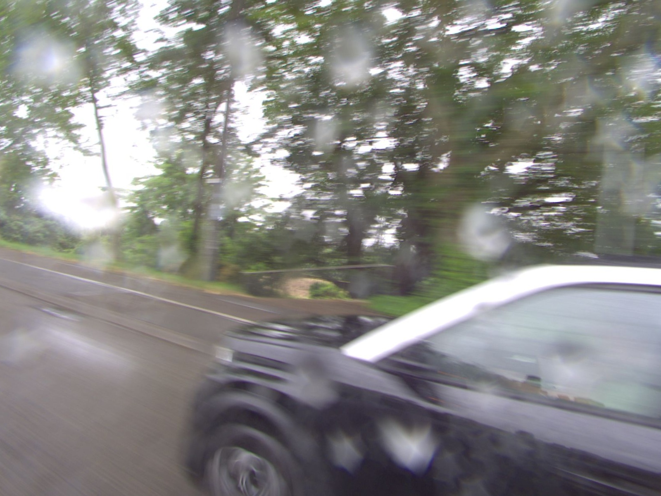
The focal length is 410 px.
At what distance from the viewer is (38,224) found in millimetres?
38801

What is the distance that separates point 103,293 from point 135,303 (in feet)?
4.59

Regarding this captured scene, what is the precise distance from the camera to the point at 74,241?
53.7 meters

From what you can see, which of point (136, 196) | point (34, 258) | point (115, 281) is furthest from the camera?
point (136, 196)

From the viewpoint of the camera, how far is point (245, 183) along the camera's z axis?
35.7 metres

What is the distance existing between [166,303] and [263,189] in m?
30.3

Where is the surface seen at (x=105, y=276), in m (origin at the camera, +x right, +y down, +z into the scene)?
(-6.68, 0.83, 12.21)

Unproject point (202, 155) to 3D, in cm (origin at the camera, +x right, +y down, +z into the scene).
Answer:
(-677, -473, 2192)

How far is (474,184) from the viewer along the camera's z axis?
330 inches

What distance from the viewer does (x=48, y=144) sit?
21.7m

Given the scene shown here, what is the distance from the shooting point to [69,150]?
2338 cm

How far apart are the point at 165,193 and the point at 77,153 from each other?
13.9 metres

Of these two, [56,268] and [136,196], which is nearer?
[56,268]

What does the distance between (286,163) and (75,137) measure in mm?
16142

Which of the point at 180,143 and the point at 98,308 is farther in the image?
the point at 180,143

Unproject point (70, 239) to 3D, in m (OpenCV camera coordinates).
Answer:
(-33.91, -1.02, 53.95)

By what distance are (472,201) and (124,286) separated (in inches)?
340

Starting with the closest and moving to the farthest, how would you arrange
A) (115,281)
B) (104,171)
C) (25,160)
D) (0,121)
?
(115,281)
(104,171)
(25,160)
(0,121)

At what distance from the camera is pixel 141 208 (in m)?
36.9

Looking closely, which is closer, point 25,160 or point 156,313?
point 156,313

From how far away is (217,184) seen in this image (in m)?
11.5

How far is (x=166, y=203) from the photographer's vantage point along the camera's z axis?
36010 millimetres

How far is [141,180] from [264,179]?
1119cm
